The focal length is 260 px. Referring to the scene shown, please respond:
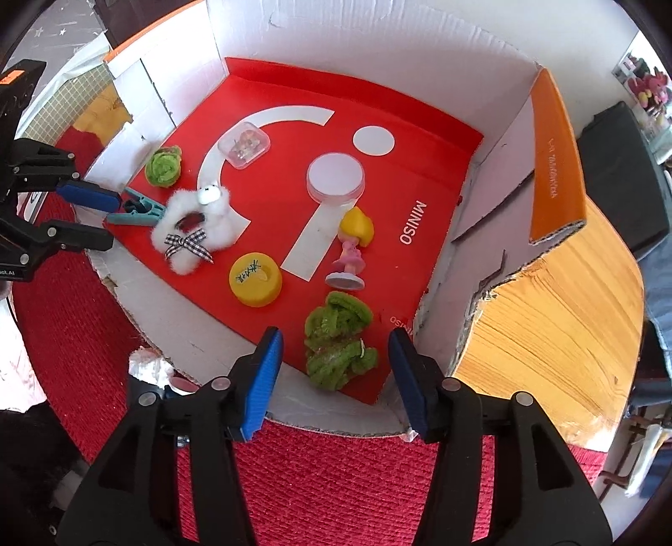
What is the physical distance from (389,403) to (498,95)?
8.01 inches

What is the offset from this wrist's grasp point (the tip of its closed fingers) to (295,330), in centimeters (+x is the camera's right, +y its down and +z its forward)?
(-2.3, -0.1, 1.3)

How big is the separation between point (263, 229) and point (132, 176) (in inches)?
6.03

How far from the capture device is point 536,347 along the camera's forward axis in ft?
0.490

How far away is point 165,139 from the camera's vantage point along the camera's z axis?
0.189 m

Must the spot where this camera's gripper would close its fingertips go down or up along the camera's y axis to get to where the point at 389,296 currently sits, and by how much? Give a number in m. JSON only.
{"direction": "up", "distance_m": 0.020}

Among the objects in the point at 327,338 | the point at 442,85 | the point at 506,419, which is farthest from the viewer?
the point at 442,85

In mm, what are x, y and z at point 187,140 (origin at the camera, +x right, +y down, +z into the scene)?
(-132, -115, 187)

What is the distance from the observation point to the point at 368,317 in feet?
0.399

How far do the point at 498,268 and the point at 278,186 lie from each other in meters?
0.146

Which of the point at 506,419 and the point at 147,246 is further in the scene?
the point at 147,246

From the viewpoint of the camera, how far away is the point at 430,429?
61mm

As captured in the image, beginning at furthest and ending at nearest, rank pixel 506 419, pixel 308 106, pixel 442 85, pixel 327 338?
pixel 308 106
pixel 442 85
pixel 327 338
pixel 506 419

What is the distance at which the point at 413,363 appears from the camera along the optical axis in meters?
0.087

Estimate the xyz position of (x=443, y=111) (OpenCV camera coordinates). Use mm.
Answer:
(84, -119, 159)

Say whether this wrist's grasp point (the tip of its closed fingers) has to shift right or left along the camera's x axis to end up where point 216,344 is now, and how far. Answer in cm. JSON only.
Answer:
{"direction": "left", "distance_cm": 6.2}

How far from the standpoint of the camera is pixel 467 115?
0.150 metres

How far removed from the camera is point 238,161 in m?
0.171

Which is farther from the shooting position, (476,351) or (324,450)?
(476,351)

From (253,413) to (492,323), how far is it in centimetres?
16.2

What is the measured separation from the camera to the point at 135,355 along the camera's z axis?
0.412 ft

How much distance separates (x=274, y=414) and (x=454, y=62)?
0.729 feet

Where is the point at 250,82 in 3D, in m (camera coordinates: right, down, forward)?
(-0.084, -0.188, 0.204)

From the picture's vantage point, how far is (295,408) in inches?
3.87

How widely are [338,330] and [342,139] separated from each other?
0.146m

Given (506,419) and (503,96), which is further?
(503,96)

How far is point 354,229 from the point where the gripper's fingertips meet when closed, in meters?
0.061
